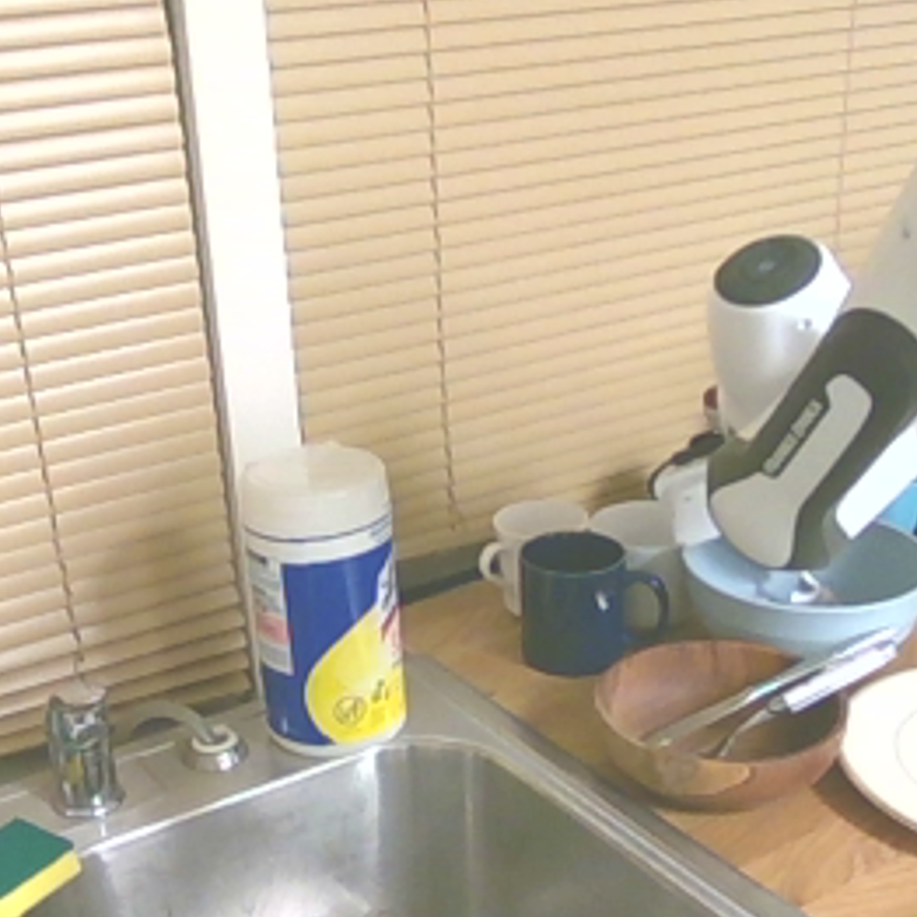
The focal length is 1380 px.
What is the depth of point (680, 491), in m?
1.012
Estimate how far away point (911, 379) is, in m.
0.675
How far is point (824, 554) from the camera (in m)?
0.829
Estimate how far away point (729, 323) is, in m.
0.878
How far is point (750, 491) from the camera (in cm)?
82.5
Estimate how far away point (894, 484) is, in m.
0.834
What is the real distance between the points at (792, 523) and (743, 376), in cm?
13.3
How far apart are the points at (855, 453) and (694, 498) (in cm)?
28.1
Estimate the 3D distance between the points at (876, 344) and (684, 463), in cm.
32.9
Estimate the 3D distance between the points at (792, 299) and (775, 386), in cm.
7.1
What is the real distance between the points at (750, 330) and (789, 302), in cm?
3.0
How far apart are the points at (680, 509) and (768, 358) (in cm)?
17.0
